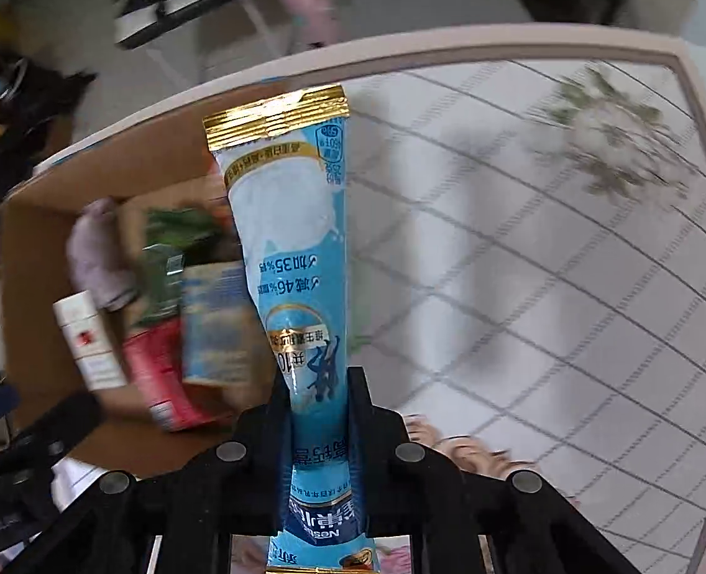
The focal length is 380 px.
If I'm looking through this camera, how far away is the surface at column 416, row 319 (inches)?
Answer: 11.4 in.
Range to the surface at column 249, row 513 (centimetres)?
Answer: 6.4 cm.
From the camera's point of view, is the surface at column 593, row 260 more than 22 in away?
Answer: No.
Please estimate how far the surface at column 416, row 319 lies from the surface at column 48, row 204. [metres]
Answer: 0.397 m.
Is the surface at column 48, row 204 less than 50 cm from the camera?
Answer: Yes.
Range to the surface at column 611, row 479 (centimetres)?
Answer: 24.6 cm.
